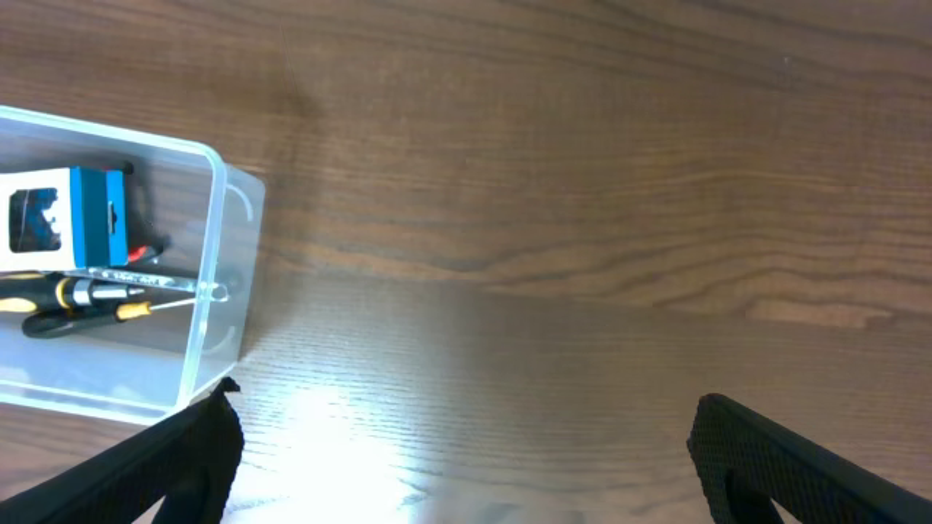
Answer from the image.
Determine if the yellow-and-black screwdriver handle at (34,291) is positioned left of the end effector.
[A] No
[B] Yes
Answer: B
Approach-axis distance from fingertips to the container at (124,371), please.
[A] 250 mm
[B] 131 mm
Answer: A
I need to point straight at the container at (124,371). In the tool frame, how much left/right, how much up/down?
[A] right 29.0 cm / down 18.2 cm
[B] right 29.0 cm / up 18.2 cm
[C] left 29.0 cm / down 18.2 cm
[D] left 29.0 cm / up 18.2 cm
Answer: C
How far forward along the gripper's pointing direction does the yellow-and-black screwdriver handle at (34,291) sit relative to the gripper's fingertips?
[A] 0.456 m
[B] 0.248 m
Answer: B
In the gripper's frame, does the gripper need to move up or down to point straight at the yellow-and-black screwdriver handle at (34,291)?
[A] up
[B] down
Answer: B
